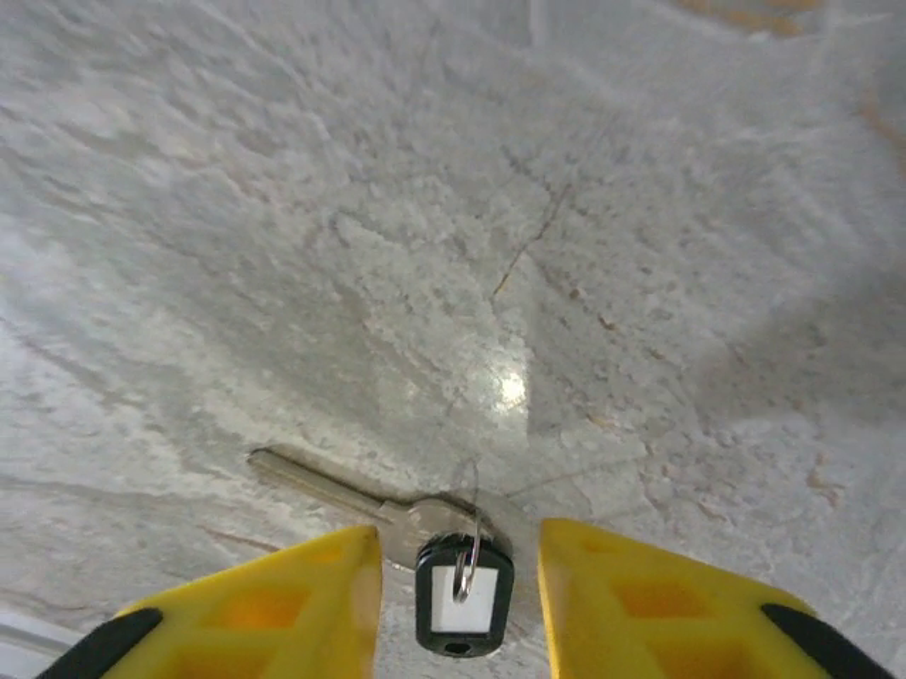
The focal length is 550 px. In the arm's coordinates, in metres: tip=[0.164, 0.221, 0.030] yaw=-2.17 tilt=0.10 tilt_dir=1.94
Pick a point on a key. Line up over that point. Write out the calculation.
Key: pixel (344, 490)
Spot straight below the gripper: (465, 473)
Offset right in the picture ≈ -0.025 m
Offset up in the picture ≈ -0.005 m
Picture right, in the arm's axes = (cos(yaw), sin(yaw)) = (cos(-2.17), sin(-2.17)) = (-0.564, -0.826)
Picture up, in the arm's axes = (-sin(yaw), cos(yaw)) = (0.826, -0.564)
Move = offset right × picture right + offset up × picture up = -0.025 × (-0.564, -0.826) + (-0.005) × (0.826, -0.564) = (0.010, 0.023) m
New position = tip + move = (0.164, 0.221) + (0.010, 0.023) = (0.174, 0.244) m
Distance to move = √(0.010² + 0.023²) = 0.025 m
Lined up before moving (within 0.02 m)? 0.025 ≥ 0.02, so no
